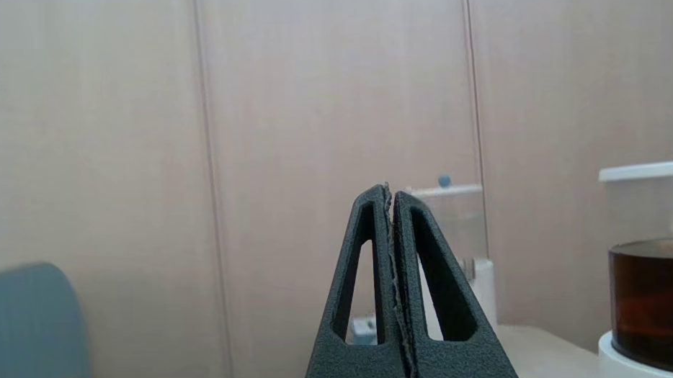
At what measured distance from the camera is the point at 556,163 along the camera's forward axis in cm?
147.3

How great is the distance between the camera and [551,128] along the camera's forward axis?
4.831ft

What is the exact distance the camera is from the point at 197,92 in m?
1.34

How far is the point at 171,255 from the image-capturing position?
4.349ft

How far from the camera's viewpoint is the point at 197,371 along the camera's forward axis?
1334 mm

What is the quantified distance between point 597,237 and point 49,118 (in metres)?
1.65

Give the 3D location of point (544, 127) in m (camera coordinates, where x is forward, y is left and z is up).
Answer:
(1.470, -0.650, 0.190)

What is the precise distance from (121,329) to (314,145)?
0.76m

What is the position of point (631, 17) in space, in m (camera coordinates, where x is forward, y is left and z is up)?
(1.510, -0.939, 0.544)

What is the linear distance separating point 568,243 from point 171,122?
49.43 inches

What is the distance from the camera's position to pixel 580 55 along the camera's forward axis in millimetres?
1488

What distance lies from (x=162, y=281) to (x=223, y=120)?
0.49m

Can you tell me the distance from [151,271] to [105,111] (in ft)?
1.49

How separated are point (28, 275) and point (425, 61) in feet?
3.88

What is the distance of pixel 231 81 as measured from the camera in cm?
135.9

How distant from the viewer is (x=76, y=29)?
50.90 inches

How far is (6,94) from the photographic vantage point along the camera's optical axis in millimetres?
1258

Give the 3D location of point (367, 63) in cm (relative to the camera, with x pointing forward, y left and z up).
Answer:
(142.1, -9.2, 37.2)
